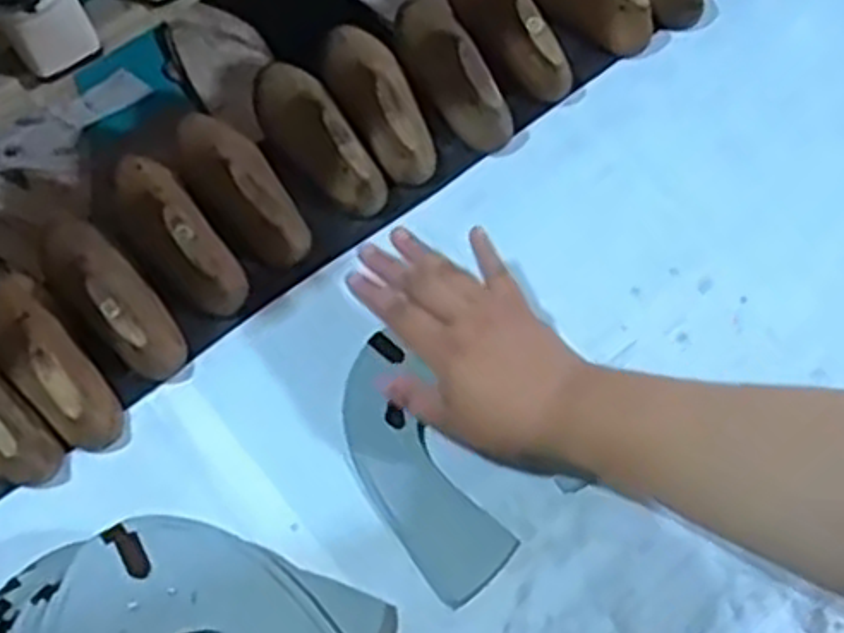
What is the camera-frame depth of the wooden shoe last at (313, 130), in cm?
73.0
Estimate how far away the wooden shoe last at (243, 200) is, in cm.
70.3
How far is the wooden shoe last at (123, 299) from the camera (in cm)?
67.9
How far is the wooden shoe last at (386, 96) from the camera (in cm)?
73.8
